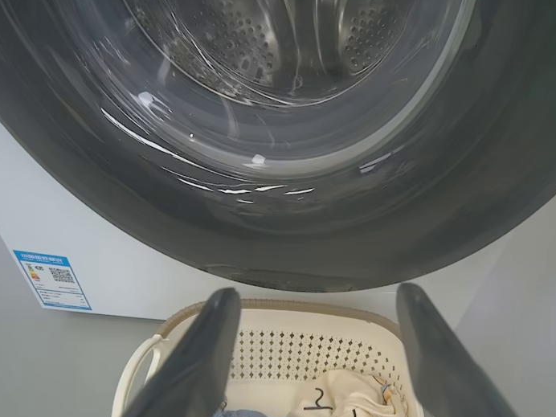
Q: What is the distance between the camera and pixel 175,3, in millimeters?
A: Approx. 348 millimeters.
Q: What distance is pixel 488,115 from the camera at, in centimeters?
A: Approx. 27.6 centimeters.
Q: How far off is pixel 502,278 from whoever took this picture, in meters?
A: Approx. 0.654 meters.
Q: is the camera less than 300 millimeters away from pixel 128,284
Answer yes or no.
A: No.
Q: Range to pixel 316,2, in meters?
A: Approx. 0.331 meters.
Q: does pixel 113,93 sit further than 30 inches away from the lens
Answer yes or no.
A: No.
